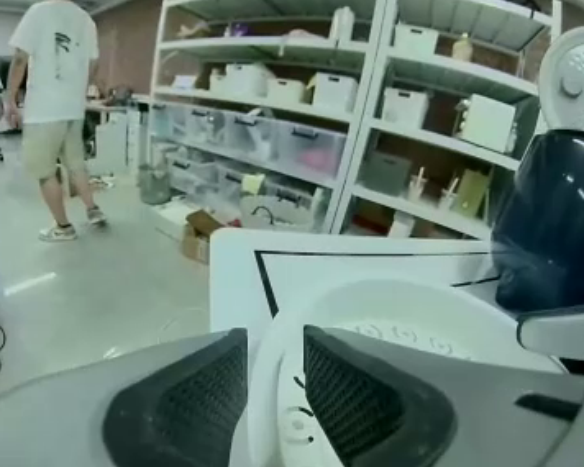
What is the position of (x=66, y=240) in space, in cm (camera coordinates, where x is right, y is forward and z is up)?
(-148.7, 128.2, -8.0)

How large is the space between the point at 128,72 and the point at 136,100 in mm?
1095

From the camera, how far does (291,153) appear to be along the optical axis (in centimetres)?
152.6

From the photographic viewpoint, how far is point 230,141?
65.84 inches

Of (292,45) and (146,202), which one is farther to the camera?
(146,202)

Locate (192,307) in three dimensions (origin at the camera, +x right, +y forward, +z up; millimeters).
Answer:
(-488, 1169, -377)

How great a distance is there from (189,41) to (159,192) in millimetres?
1309

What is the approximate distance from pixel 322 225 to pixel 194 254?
0.85 m

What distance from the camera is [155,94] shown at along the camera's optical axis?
6.221 feet

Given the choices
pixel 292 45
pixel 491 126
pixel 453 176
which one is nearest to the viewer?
pixel 491 126

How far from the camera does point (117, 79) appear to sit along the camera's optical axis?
2.87 meters

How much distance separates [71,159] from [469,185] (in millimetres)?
2520

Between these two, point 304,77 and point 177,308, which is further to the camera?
point 304,77

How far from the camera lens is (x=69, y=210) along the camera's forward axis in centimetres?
154.5

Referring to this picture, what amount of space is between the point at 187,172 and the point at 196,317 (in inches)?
46.91

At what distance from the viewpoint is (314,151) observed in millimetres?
1456

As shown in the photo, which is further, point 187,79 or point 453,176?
point 187,79

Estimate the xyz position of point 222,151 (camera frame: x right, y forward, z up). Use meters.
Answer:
(-0.517, 1.736, 0.611)

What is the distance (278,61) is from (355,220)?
155.5cm

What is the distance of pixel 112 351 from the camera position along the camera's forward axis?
2.752ft

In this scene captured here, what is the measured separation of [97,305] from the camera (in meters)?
0.99

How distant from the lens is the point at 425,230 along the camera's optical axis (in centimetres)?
186.1

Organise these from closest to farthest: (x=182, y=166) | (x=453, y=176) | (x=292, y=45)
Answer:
(x=292, y=45) → (x=453, y=176) → (x=182, y=166)
